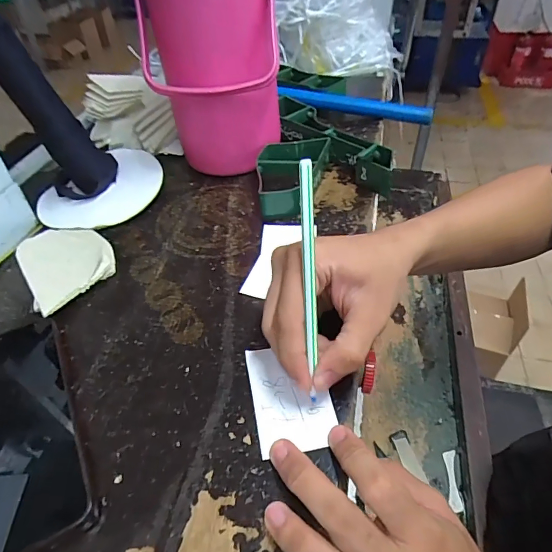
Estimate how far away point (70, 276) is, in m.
0.365
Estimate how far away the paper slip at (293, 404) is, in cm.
26.8
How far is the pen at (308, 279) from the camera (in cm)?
24.4
